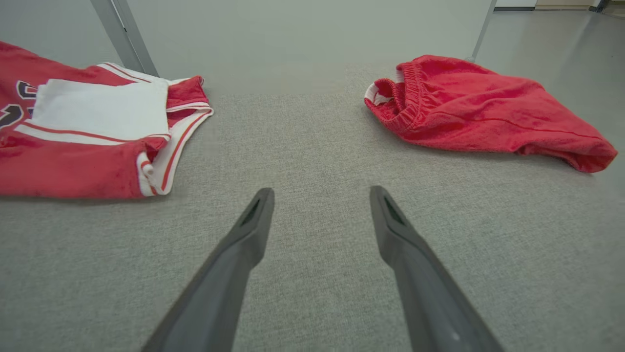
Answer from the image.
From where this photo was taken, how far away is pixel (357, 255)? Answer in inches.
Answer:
About 6.3 in.
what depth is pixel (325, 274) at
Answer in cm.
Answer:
It's 15.3 cm away.
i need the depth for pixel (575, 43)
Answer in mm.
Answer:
2083 mm, roughly.
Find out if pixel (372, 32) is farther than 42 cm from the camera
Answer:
yes
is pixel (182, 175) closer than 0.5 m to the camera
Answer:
yes
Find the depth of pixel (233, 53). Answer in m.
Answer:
Depth: 0.649 m.
